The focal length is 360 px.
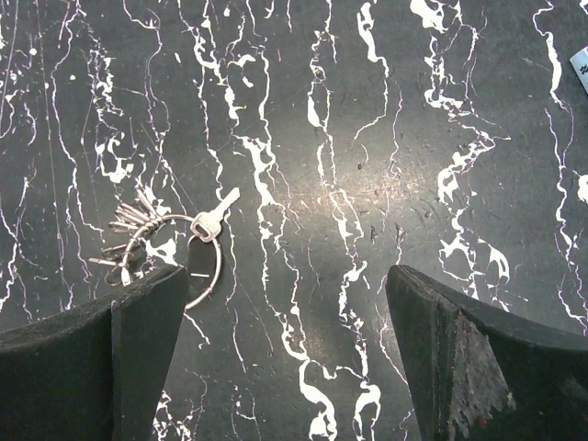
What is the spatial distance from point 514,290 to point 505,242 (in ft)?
0.128

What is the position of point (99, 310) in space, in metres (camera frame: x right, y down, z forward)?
(-0.050, 0.022, 0.091)

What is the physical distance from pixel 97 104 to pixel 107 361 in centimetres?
31.6

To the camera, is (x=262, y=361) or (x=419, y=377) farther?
(x=262, y=361)

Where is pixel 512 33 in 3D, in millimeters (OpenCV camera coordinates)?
(178, -156, 293)

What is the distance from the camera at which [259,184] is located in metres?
0.310

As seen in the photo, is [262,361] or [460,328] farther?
[262,361]

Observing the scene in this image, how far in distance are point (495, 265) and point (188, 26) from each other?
1.096 feet

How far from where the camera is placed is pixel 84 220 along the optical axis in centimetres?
32.5

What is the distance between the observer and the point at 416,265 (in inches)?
11.56

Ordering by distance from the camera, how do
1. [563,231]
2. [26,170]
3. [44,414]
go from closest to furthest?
[44,414], [563,231], [26,170]

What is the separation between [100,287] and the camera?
0.321 meters

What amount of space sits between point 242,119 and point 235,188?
6.0cm

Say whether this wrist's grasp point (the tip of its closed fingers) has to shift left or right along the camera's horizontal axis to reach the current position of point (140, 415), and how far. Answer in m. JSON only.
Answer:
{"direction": "left", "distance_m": 0.035}

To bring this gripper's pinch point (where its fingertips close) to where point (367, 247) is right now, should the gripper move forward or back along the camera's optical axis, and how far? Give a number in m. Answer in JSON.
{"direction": "forward", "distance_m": 0.149}

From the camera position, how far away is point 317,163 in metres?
0.305

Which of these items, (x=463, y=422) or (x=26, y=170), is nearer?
(x=463, y=422)

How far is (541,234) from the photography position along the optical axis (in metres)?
0.284

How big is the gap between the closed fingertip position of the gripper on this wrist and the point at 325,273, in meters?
0.157

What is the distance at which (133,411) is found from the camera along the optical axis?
9.5 centimetres

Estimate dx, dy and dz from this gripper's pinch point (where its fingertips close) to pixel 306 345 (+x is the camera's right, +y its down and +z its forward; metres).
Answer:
(0.018, 0.085, 0.151)

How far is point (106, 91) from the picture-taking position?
328 mm

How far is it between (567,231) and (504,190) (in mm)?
57

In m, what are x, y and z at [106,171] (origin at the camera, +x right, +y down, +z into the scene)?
(-0.171, -0.048, 0.325)

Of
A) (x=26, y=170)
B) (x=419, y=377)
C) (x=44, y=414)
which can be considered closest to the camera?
(x=44, y=414)

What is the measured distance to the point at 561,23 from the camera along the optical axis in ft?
0.949

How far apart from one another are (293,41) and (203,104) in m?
0.095
